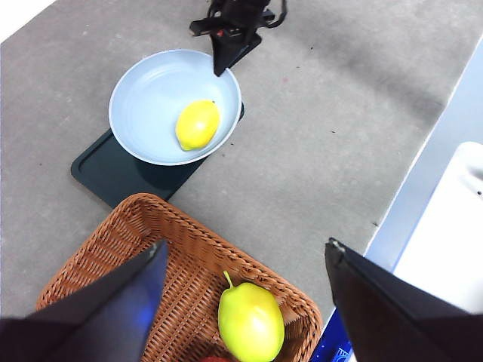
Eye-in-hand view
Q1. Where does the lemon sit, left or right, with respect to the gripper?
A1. left

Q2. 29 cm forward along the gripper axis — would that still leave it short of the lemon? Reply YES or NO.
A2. YES

